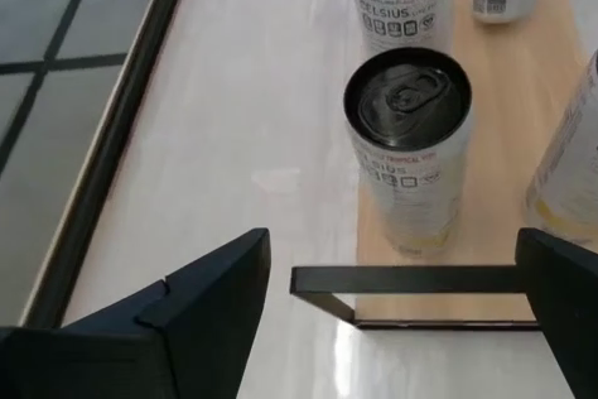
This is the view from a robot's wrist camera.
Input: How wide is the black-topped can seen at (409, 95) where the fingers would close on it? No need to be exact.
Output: 5 cm.
